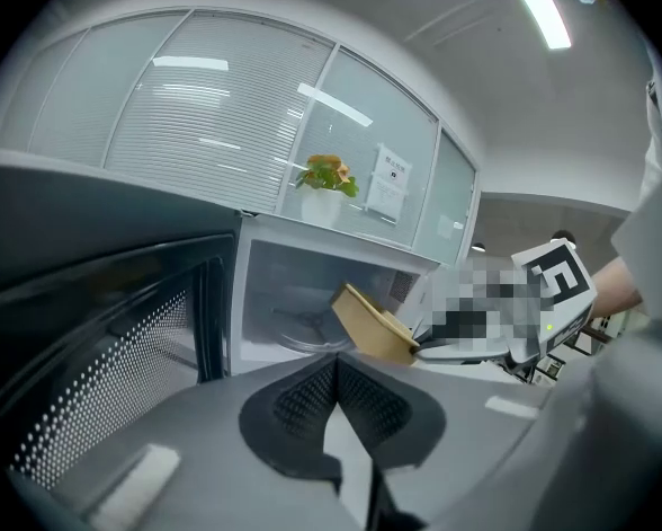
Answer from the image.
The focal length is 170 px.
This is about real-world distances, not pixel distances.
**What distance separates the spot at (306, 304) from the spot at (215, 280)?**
30.1 cm

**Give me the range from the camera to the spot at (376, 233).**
118.0 cm

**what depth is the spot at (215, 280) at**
13.4 cm

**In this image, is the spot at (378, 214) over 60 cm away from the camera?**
yep

